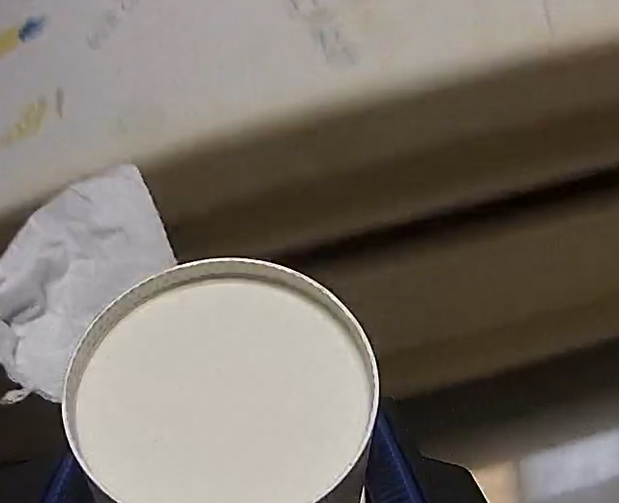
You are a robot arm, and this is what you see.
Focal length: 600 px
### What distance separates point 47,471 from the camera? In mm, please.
85

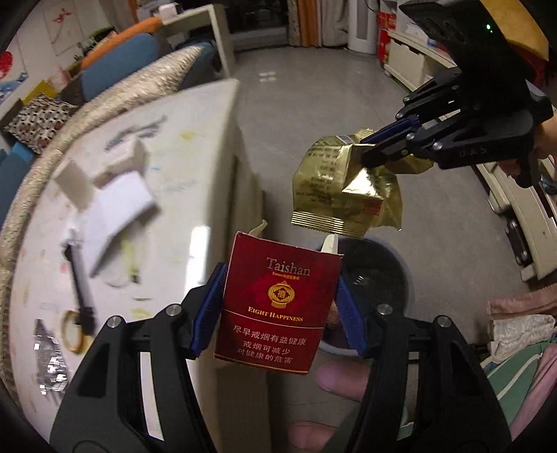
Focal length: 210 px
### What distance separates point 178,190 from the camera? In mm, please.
257

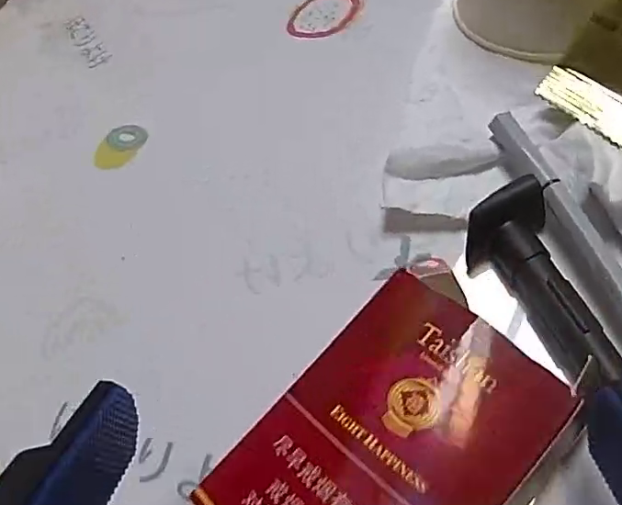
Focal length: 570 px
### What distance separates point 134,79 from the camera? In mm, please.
262

